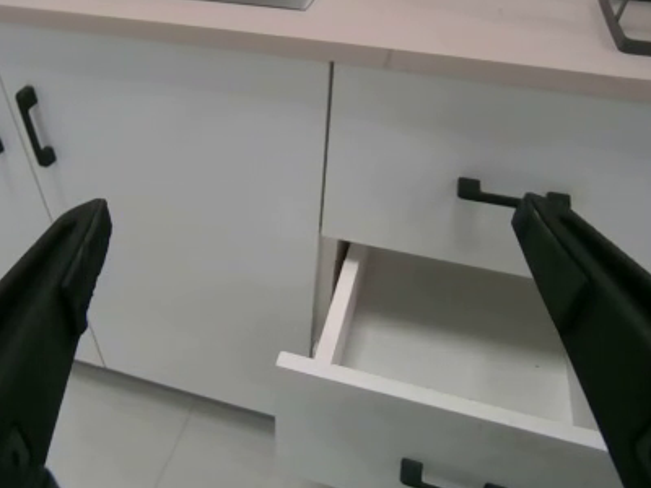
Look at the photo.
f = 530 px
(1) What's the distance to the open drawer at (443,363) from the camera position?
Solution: Looks like 72.2 cm.
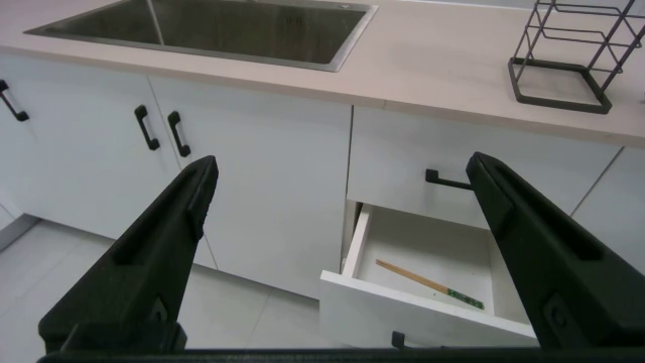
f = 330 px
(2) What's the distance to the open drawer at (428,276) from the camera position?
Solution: Looks like 73.6 cm.
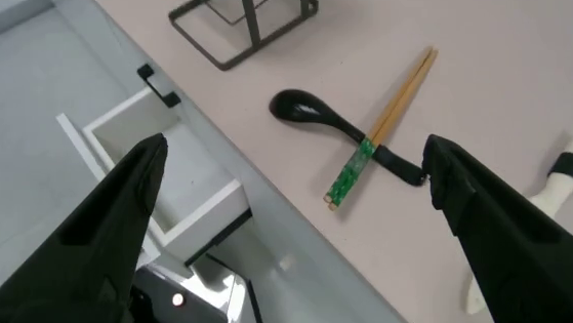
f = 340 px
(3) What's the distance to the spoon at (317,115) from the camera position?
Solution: Looks like 32.5 cm.
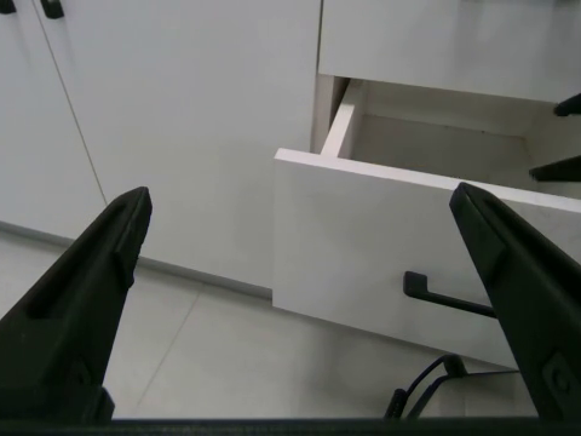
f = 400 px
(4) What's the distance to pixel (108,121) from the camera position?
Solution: Looks like 60.0 cm.
